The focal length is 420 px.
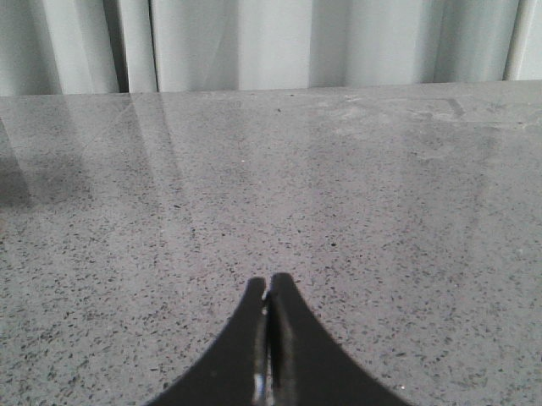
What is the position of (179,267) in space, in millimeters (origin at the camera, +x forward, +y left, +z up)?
(254, 54, -45)

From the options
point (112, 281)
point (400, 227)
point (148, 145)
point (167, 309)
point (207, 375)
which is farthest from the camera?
point (148, 145)

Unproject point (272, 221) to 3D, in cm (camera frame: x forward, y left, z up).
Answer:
(29.9, -0.3, -2.0)

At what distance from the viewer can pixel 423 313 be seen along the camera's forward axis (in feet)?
0.707

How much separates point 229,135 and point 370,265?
25.9 cm

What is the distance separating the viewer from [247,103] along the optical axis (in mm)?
573

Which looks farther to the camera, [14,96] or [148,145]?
[14,96]

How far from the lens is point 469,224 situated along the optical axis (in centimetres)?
28.8

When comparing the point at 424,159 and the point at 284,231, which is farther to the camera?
the point at 424,159

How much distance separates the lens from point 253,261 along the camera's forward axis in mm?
258

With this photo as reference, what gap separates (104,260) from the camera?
264mm

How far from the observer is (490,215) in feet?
0.977

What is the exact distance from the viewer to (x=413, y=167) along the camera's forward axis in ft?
1.225

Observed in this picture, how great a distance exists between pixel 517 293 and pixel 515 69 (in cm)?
52.2

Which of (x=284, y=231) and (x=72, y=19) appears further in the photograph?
(x=72, y=19)

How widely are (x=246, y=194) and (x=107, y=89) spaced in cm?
41.1

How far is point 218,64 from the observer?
63.2 centimetres

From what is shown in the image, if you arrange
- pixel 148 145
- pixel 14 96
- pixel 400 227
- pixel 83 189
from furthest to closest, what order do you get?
pixel 14 96, pixel 148 145, pixel 83 189, pixel 400 227

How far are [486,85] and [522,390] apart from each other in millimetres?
544

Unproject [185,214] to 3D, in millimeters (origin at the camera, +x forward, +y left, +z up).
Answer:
(312, 62, -16)

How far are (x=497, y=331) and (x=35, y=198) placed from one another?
1.104 feet

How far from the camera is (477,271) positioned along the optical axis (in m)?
0.244

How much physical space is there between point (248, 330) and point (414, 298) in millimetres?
167
